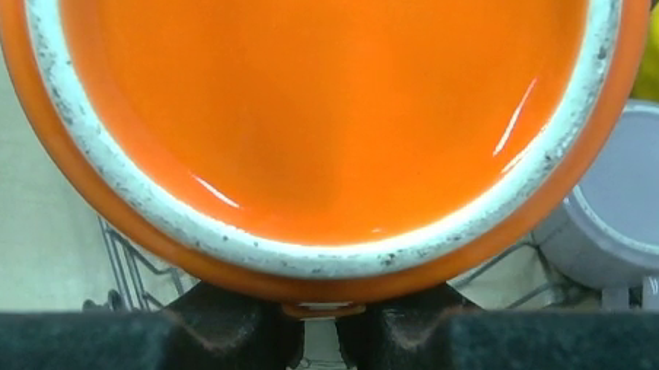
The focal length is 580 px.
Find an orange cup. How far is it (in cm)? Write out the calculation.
Location: (322, 37)
Endpoints: (3, 46), (640, 46)
Size in pixels = 640 − 3 = 637 px
Real size ≈ 8.1 cm
Depth = focal length × real size / size in pixels = 580 × 8.1 / 637 = 7.4 cm
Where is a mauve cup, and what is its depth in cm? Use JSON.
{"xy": [656, 209], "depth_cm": 30.4}
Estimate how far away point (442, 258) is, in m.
0.078
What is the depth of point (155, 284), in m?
0.390
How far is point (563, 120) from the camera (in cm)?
7.2
